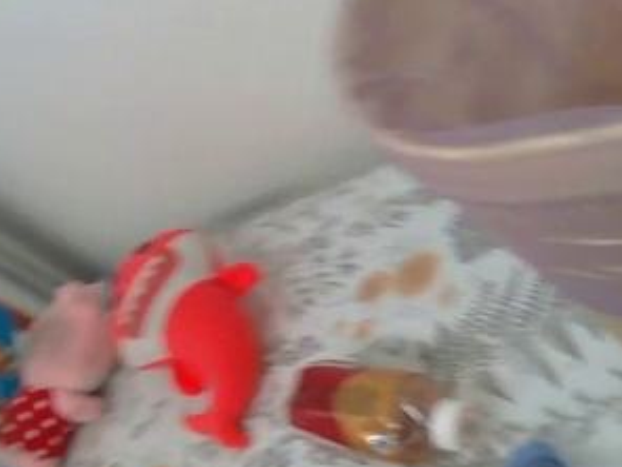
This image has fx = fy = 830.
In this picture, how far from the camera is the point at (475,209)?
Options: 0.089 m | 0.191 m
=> 0.191 m
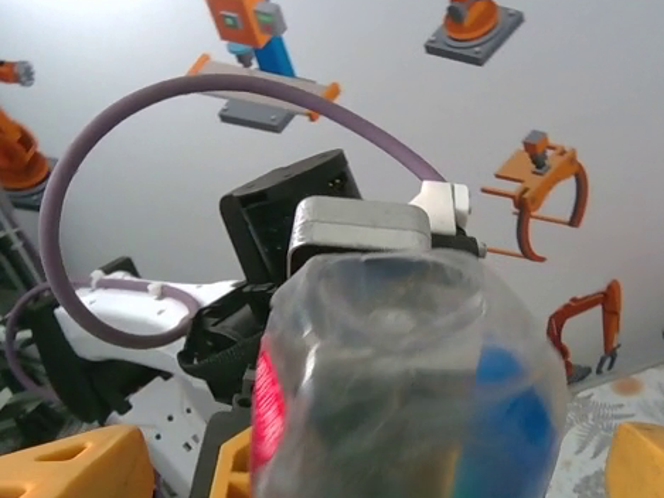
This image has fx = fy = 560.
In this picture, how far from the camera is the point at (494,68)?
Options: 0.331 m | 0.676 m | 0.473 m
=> 0.676 m
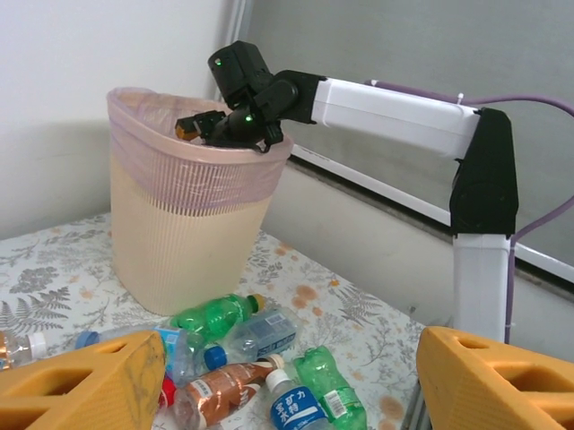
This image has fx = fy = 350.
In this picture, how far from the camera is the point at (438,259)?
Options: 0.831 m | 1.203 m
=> 0.831 m
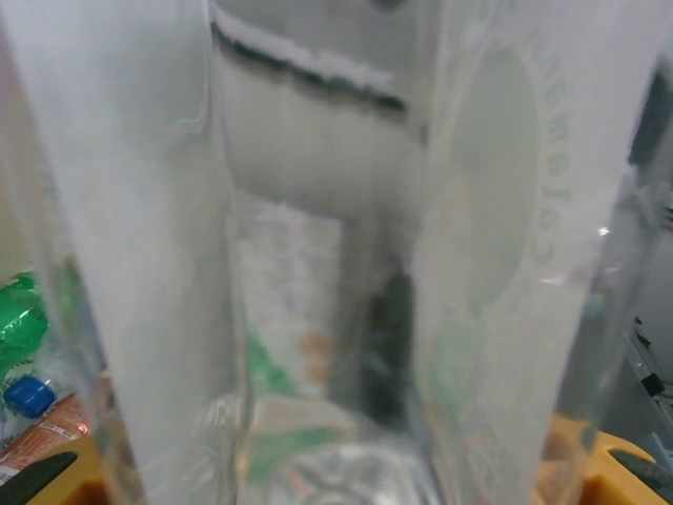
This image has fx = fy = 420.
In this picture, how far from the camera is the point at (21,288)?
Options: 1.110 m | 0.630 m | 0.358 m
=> 0.358 m
